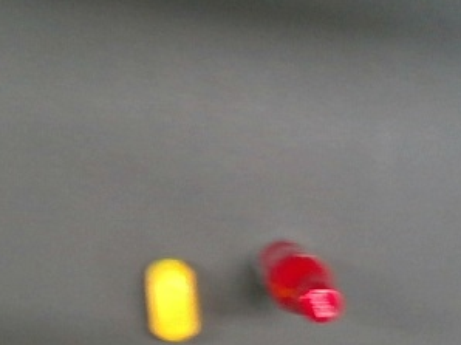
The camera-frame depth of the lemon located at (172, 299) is 55 cm.
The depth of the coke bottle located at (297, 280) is 46 cm.
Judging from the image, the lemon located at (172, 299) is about 8 cm long.
